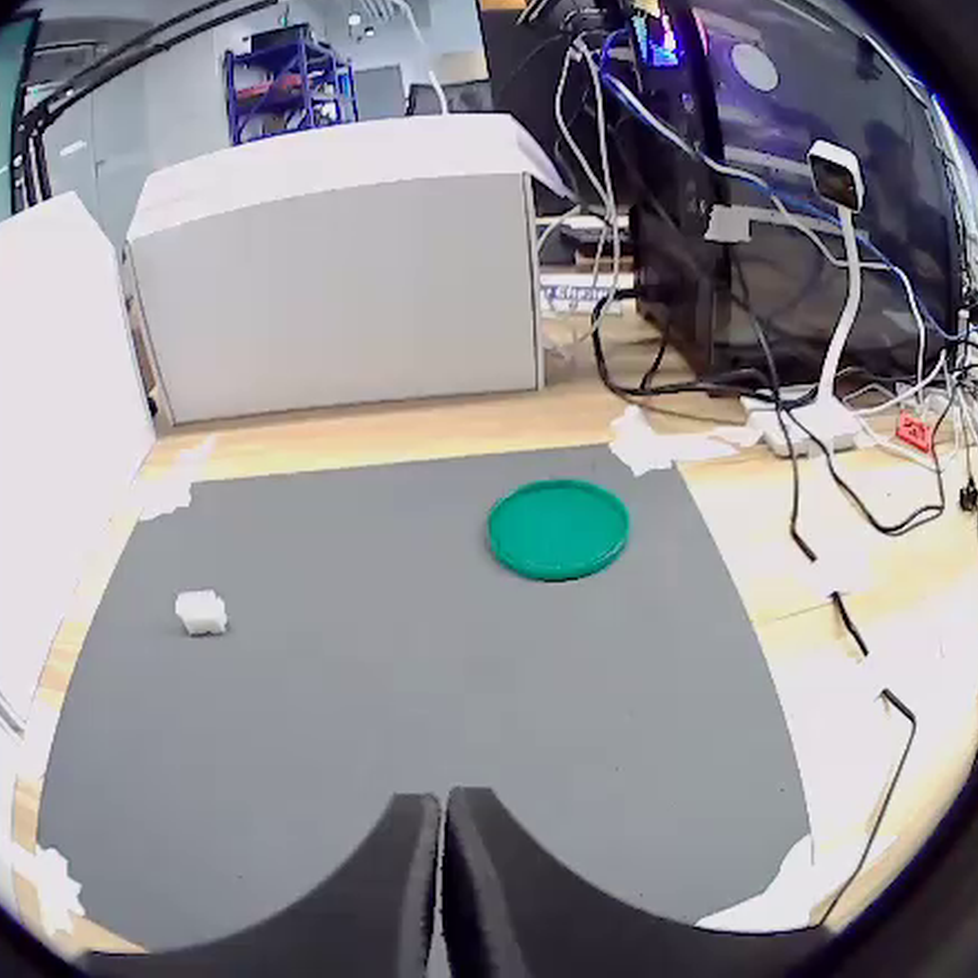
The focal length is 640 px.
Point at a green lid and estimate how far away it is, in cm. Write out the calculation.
Pixel: (554, 532)
Edges: (487, 530), (627, 530)
Apparent size = 627 − 487 = 140 px
Real size ≈ 8.4 cm
Depth = focal length × real size / apparent size = 640 × 8.4 / 140 = 38.4 cm
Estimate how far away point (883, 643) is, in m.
0.237
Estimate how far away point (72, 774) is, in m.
0.229
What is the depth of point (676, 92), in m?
0.374
